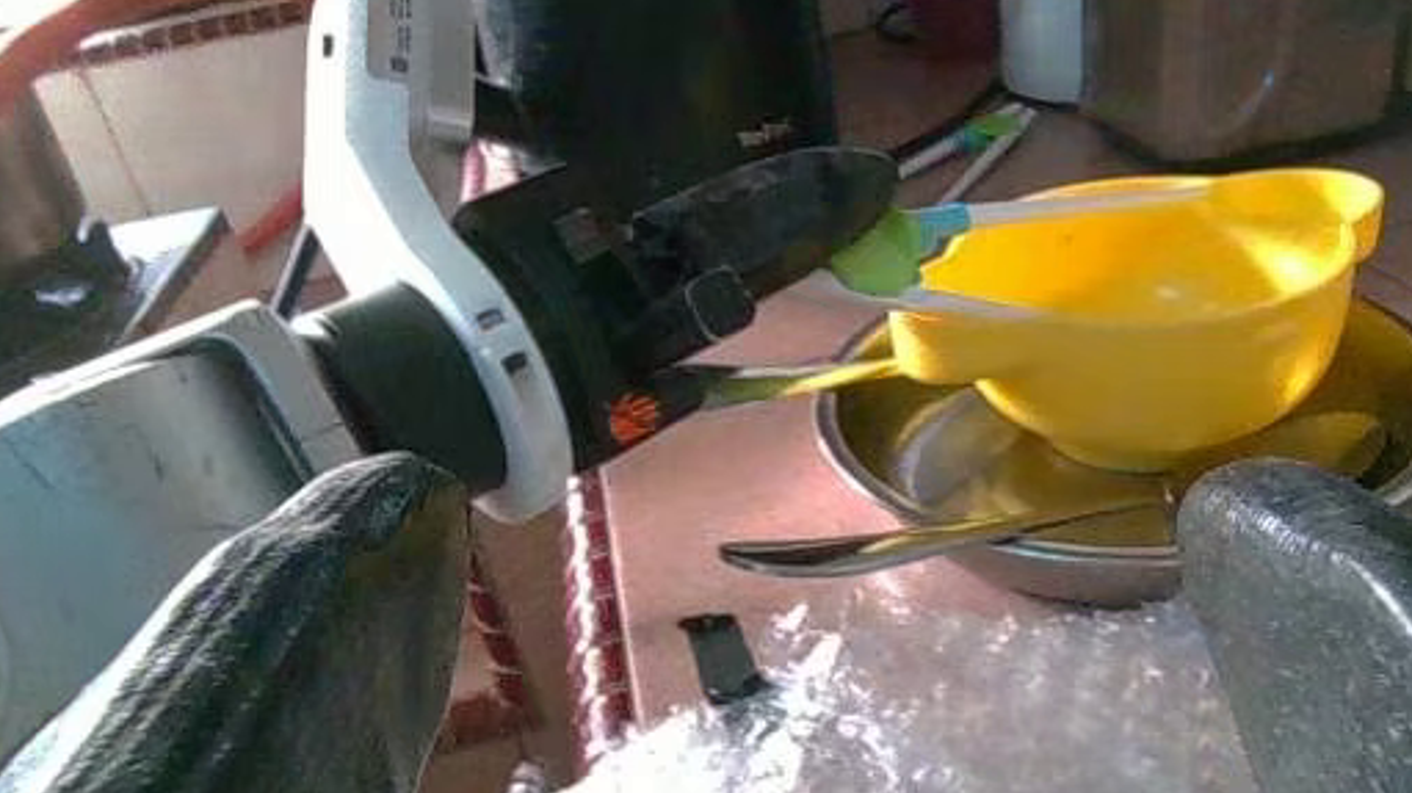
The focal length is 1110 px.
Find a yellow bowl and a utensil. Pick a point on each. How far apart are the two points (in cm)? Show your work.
Yellow bowl: at (1195, 355), depth ≈ 25.0 cm
Utensil: at (1336, 440), depth ≈ 27.5 cm
Offset across the image ≈ 4.9 cm
Depth offset = 27.5 - 25.0 = 2.5 cm
Straight-line distance = √(offset across the image² + depth offset²) = √(4.9² + 2.5²) = 5.5 cm
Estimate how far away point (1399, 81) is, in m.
0.476
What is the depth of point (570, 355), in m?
0.219
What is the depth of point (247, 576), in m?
0.072
